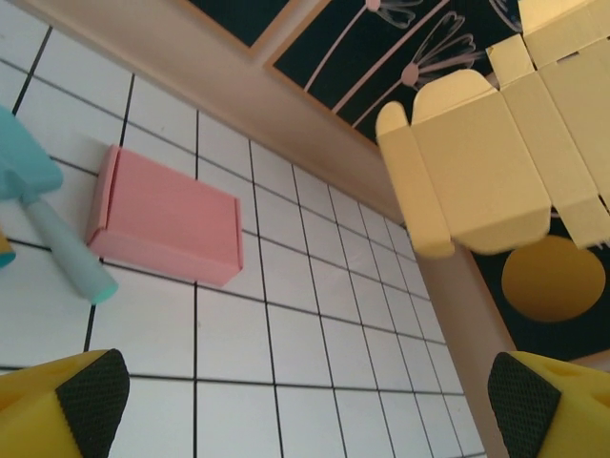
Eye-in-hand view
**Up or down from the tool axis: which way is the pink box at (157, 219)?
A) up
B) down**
B

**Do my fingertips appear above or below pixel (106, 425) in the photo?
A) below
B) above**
B

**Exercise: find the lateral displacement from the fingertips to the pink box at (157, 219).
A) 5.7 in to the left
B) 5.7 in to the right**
A

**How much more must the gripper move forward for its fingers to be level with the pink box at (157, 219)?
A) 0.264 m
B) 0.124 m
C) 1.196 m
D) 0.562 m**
A

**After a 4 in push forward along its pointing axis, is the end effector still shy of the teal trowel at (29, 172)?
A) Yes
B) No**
A

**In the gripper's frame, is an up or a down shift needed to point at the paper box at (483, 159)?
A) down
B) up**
A

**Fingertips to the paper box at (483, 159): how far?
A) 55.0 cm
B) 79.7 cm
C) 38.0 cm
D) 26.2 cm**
C

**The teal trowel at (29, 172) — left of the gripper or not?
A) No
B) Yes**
B

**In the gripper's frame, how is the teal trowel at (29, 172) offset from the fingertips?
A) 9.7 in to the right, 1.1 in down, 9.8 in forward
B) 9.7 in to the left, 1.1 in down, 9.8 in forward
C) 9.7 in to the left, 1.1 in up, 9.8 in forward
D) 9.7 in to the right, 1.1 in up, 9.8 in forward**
B

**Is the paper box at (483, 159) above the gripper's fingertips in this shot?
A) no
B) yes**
B

